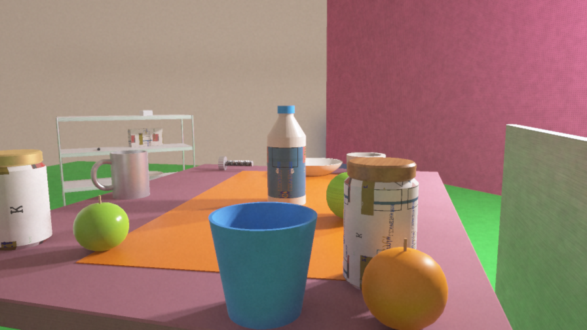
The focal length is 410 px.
Input: Of the two, the mug at column 126, row 174 and the cup at column 263, row 260, which one is farther back?
Output: It would be the mug.
Input: What's the depth of the jar at column 377, row 211 in this frame?
Output: 366 mm or so.
Input: Judge whether the bottle at column 286, row 159 lies more than 300 mm away from the camera.
Output: yes
Input: Give me the direct distance from the jar at column 377, row 211 to the cup at column 263, row 260.
Output: I'd say 117 mm.
Input: What's the length of the vector from the bottle at column 286, row 159 to the mug at column 126, row 174?
Output: roughly 311 mm
Input: please estimate depth for the surface at column 27, row 209
Output: The camera is 507 mm from the surface at column 27, row 209.
Input: In this picture, how far from the camera is the surface at column 65, row 151?
Output: That's 1842 mm.
